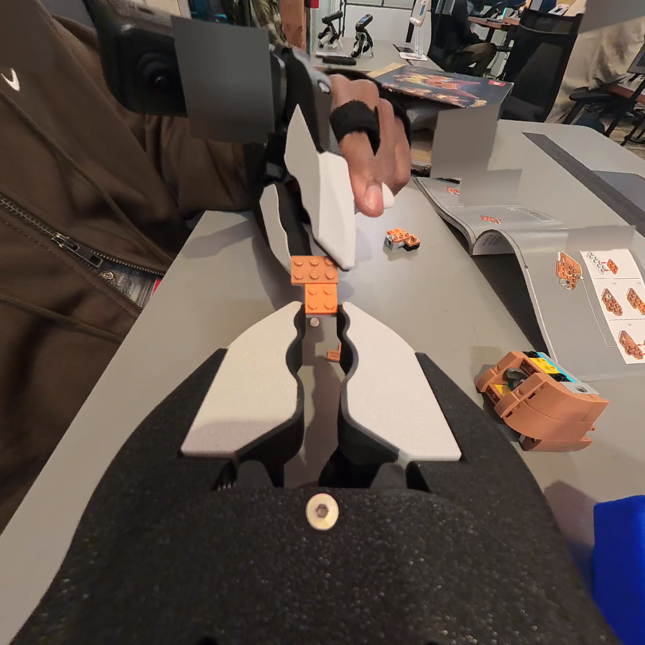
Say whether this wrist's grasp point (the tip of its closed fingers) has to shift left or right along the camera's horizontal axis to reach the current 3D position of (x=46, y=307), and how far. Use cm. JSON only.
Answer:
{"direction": "left", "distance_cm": 20.0}

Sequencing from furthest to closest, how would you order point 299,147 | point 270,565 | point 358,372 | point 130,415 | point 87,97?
1. point 87,97
2. point 130,415
3. point 299,147
4. point 358,372
5. point 270,565

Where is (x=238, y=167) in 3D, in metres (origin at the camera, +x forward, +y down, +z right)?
(0.297, -0.170, -0.092)

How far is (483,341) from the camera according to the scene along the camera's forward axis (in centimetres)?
23.5

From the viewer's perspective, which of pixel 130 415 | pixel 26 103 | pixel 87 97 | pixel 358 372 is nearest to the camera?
pixel 358 372

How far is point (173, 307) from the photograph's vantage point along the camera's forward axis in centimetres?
23.9

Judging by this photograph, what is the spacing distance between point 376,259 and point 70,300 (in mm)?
275

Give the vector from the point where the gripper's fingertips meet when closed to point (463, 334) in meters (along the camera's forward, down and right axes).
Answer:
(0.094, 0.018, 0.124)

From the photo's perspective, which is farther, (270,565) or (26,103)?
(26,103)

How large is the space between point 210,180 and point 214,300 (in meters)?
0.157

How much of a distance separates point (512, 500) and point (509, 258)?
0.328 meters

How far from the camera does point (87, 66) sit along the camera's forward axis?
267 millimetres

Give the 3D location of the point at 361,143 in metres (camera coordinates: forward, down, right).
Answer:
(0.147, -0.097, 0.021)

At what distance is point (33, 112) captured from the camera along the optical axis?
8.69 inches

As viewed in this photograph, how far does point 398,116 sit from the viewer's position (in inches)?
7.62

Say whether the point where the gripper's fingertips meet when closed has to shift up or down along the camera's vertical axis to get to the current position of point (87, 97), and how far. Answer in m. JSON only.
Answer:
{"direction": "up", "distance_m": 0.207}

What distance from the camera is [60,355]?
20.4 cm

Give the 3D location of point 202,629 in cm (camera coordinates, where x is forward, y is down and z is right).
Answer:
(3.8, 4.3, -1.7)

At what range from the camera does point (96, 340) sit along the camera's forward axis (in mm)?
225

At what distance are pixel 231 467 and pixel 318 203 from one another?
0.120 metres

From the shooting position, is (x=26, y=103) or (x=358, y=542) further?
(x=26, y=103)

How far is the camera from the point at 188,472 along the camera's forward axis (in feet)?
0.195

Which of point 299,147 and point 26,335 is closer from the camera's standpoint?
point 299,147

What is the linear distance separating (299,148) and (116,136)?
0.864ft

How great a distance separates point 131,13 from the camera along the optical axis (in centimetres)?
13.0

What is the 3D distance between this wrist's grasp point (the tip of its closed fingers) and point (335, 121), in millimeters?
102

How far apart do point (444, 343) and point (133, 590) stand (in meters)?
0.234
